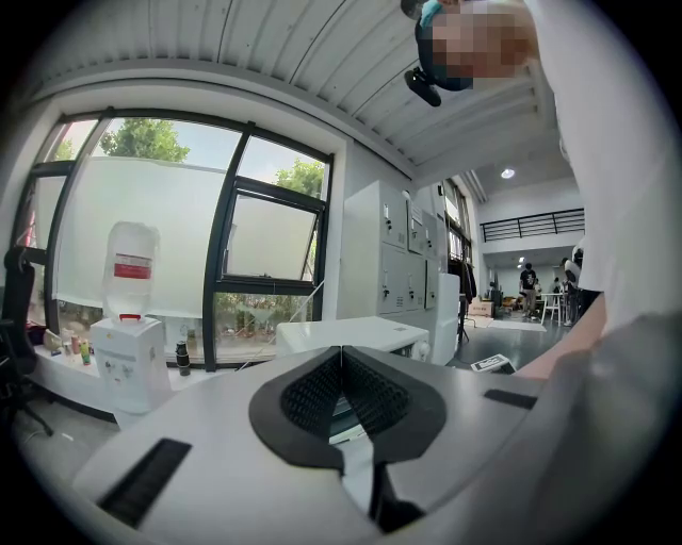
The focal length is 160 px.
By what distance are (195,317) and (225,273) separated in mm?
450

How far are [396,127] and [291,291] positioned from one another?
2.126 metres

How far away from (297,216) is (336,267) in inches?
26.13

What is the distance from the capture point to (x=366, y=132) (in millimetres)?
1451

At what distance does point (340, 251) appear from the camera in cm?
130.0

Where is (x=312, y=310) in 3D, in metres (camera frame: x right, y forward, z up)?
(-0.249, 1.486, -0.392)

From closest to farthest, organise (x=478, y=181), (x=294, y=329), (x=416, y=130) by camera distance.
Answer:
(x=294, y=329), (x=416, y=130), (x=478, y=181)

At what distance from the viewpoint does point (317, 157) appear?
5.170 ft

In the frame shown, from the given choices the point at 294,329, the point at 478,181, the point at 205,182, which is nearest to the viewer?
the point at 294,329

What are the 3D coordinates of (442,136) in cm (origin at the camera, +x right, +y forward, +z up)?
(126.3, 142.3, 161.7)

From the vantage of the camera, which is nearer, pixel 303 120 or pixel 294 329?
pixel 294 329

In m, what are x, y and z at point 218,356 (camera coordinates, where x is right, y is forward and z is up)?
(-0.987, 1.048, -0.718)

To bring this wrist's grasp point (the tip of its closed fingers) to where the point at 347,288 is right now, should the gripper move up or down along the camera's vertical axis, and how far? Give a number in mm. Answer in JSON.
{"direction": "down", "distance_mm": 93}

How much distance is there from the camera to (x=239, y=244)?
128.1cm

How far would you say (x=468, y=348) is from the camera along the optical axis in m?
1.755

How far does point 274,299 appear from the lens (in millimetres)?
1342

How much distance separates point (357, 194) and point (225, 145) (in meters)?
1.313

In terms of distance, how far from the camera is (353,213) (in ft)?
4.002

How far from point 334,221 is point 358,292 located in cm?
72.4

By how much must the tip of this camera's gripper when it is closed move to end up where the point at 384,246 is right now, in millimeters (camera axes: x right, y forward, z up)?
(275, 871, 196)

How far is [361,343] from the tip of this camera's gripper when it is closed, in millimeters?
280

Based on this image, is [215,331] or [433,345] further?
[433,345]

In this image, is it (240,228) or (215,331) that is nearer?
(215,331)

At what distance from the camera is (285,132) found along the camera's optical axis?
130.3 centimetres

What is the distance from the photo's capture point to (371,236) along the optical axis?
102.0cm

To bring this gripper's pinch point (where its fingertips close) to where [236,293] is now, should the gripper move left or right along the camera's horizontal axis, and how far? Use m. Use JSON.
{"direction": "left", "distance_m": 0.821}

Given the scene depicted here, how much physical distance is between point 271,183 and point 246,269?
0.813 m
